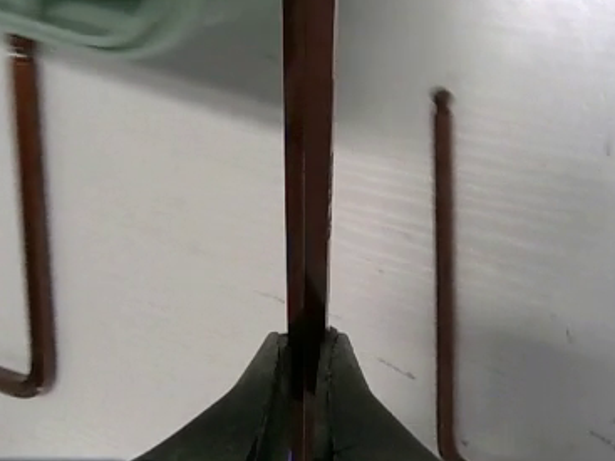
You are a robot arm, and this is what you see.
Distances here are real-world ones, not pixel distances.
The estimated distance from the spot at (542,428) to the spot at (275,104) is 15.3 cm.
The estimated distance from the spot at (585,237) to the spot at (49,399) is 27.0 cm.
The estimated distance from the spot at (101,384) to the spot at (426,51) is 21.6 cm.
